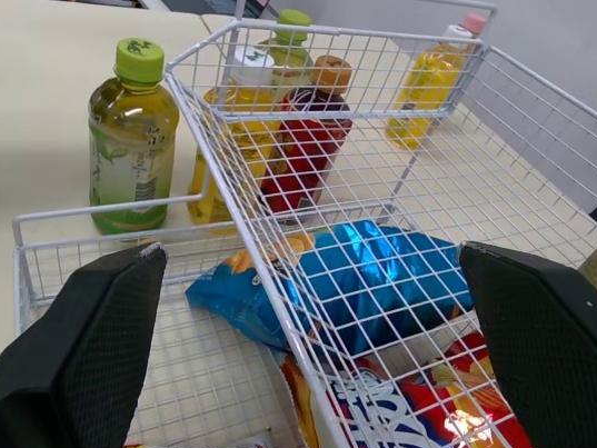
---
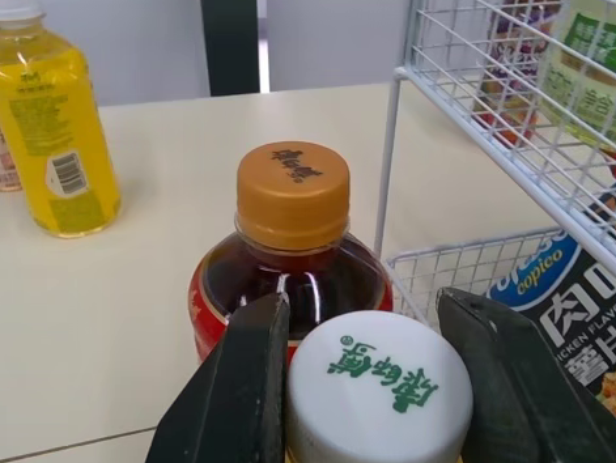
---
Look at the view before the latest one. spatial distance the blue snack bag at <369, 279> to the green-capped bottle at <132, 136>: 7 inches
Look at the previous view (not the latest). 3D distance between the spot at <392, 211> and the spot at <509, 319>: 14 inches
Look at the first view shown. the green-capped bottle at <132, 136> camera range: 11 inches
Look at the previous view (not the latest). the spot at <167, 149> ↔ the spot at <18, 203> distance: 6 inches
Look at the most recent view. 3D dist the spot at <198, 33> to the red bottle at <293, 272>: 25 inches
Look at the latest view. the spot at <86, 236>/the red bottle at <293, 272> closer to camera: The red bottle at <293, 272>
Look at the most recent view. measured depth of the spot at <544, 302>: 8 inches
